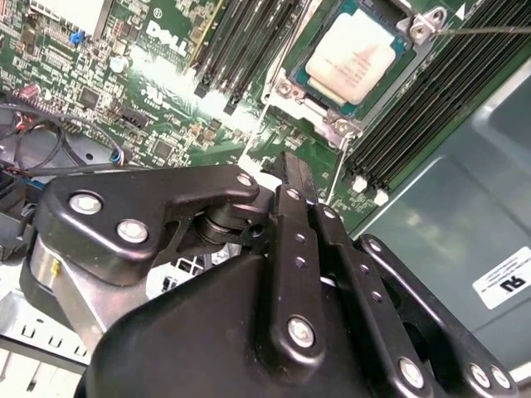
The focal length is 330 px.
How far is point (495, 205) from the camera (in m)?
0.173
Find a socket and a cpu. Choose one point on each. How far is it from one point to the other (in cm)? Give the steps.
Socket: at (328, 123), depth ~ 22.0 cm
Cpu: at (356, 60), depth ~ 19.6 cm
Difference across the image ~ 3.5 cm
Depth difference = 22.0 - 19.6 = 2.4 cm
Total distance = sqrt(difference across the image**2 + depth difference**2) = sqrt(3.5**2 + 2.4**2) = 4.2 cm
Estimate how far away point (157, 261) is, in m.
0.095
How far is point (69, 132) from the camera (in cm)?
25.0
